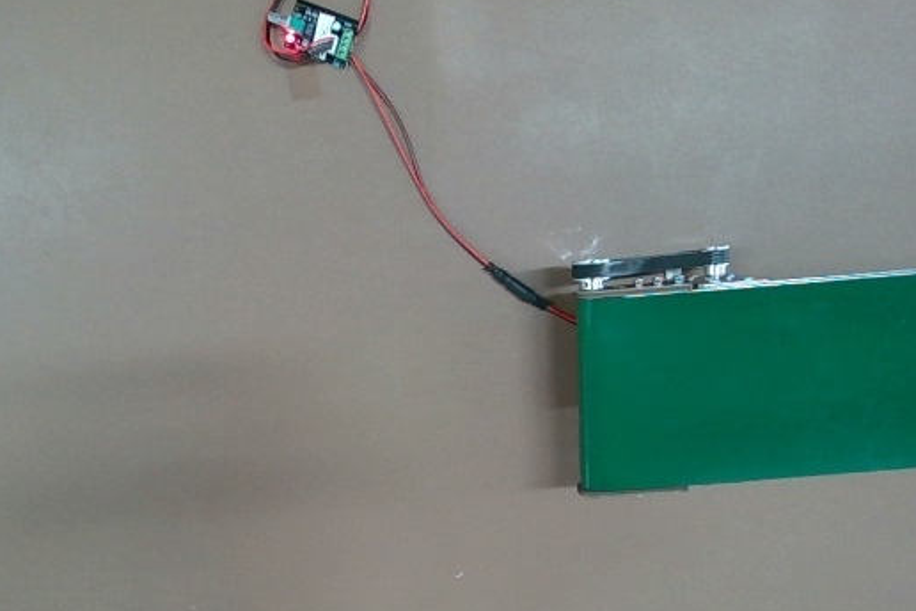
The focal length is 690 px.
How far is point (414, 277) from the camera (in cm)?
56.0
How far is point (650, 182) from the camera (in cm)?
53.6
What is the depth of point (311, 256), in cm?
55.8
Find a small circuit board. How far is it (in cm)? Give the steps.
Position in the image: (322, 34)
Edge pixels: (289, 22), (351, 46)
Span in pixels = √((351 − 289)² + (46 − 22)²) = 66 px
Real span ≈ 4.9 cm
Distance = focal length × real span ÷ span in pixels = 690 × 4.9 ÷ 66 = 51.2 cm
